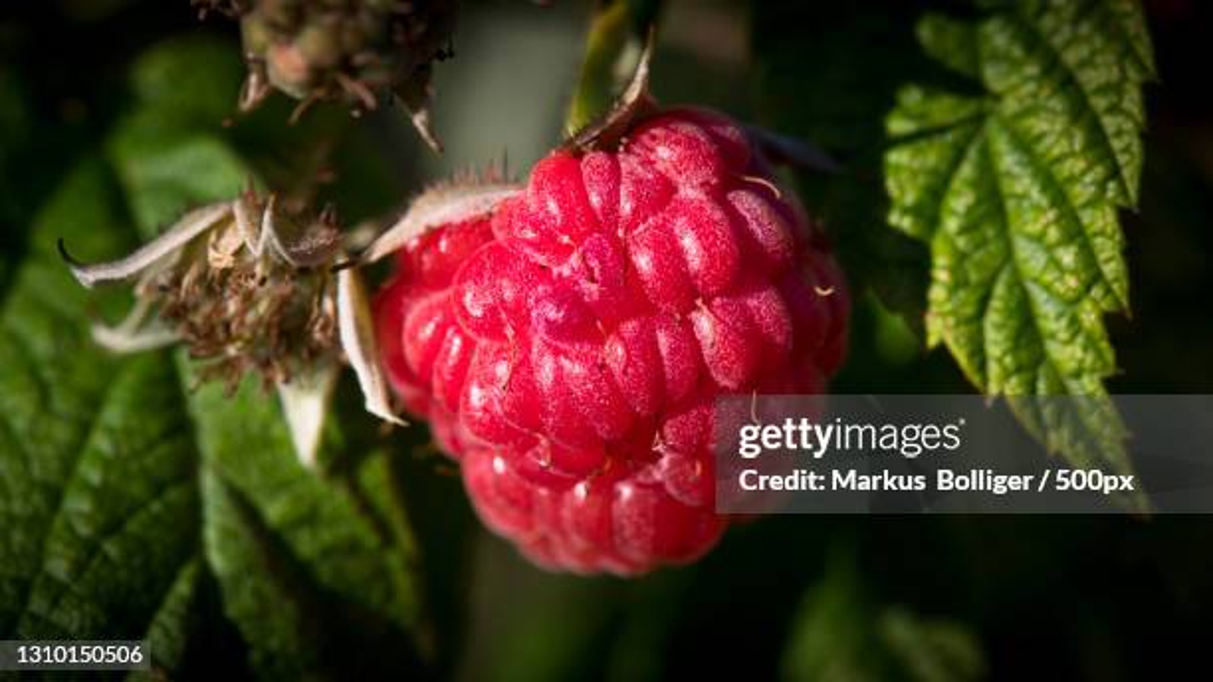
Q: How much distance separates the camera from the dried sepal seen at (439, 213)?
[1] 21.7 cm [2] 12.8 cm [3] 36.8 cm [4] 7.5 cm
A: [4] 7.5 cm
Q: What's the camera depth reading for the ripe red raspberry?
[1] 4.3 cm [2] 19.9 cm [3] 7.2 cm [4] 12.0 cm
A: [3] 7.2 cm
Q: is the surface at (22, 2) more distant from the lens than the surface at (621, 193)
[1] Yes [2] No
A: [1] Yes
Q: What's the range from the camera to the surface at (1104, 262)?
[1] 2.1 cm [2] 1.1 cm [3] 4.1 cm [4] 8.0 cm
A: [4] 8.0 cm
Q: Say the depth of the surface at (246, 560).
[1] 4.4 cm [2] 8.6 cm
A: [2] 8.6 cm
